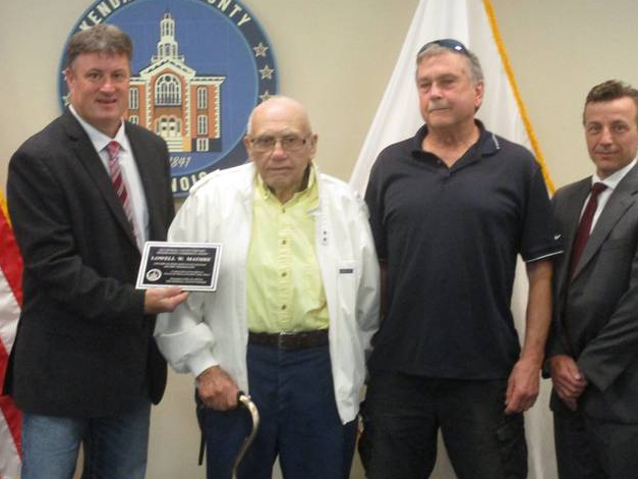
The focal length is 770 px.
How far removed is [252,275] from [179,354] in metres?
0.27

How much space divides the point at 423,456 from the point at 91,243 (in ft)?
3.50

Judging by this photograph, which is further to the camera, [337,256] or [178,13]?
[178,13]

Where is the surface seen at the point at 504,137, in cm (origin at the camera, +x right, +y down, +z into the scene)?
(61, -33, 253)

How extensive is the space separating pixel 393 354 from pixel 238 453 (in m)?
0.48

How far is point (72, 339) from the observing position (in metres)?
1.92

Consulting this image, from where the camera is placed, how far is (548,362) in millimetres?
2158

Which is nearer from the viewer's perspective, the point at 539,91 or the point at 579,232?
the point at 579,232

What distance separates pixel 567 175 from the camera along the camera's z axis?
110 inches

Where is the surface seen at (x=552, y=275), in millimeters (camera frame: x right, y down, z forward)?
(646, 100, 2147)

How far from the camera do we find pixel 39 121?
269 centimetres

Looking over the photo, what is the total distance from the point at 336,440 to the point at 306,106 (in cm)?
123

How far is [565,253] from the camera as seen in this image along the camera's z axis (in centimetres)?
217

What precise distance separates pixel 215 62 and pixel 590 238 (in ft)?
4.51

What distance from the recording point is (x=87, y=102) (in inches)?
76.7

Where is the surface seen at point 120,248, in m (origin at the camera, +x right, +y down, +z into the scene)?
(-0.50, 0.02, 1.95)

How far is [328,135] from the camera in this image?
2.75 metres

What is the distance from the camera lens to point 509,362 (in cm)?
207

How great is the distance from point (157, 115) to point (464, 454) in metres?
1.50

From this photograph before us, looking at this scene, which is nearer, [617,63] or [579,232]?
[579,232]

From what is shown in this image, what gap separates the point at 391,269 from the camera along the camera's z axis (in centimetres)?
210
